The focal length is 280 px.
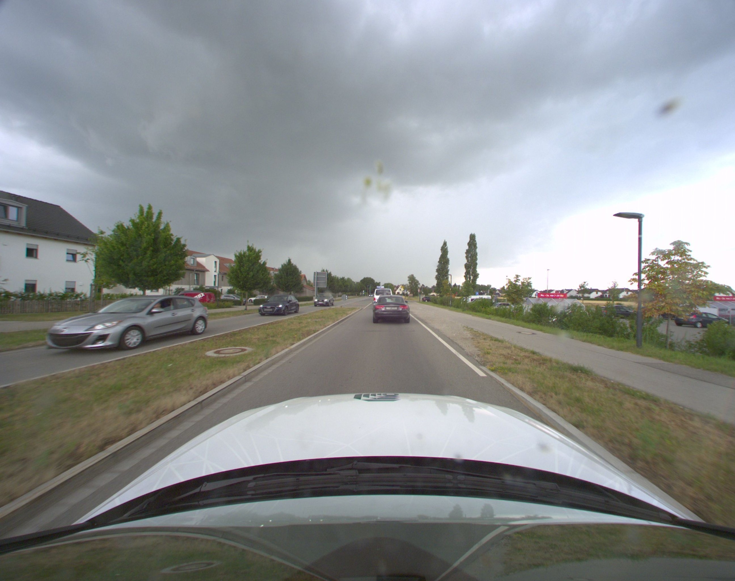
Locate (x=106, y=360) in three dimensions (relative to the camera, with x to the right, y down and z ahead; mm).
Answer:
(-5921, 1566, 6113)

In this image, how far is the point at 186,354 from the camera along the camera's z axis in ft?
21.7

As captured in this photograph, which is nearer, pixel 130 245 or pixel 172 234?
pixel 130 245

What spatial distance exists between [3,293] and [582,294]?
91.3 m

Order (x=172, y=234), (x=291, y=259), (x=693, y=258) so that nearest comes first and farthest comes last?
(x=693, y=258), (x=172, y=234), (x=291, y=259)

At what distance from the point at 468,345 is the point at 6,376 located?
10004 mm

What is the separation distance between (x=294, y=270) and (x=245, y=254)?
39.6 ft

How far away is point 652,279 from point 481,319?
853 centimetres

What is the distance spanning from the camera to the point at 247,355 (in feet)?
20.7

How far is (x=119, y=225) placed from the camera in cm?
1580

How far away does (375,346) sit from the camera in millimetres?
7766

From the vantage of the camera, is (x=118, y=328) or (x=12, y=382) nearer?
(x=12, y=382)

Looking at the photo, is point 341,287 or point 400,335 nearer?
point 400,335

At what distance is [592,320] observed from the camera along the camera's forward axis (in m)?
14.8

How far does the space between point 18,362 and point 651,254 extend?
22.5 meters

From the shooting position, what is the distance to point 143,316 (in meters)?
7.90

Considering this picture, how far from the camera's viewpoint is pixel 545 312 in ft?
59.8

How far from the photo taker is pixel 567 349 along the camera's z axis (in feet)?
25.5

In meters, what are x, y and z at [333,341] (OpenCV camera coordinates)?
(-1.22, 1.60, 8.54)

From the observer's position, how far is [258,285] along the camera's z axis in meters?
28.9

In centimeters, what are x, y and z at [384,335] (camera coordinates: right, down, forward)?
(43, 161, 957)

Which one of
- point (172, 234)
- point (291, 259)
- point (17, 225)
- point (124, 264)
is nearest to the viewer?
point (124, 264)

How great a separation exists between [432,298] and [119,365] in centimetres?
5300
